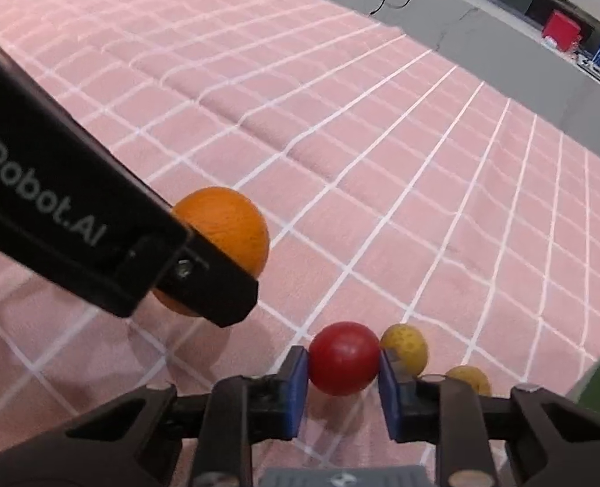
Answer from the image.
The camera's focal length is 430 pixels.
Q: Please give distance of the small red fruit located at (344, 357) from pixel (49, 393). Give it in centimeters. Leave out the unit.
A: 11.8
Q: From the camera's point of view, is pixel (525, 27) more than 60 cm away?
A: yep
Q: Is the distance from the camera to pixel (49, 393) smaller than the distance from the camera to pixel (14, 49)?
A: yep
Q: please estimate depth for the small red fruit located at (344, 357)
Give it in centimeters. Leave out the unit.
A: 14.1
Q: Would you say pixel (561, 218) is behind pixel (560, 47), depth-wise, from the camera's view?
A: nope
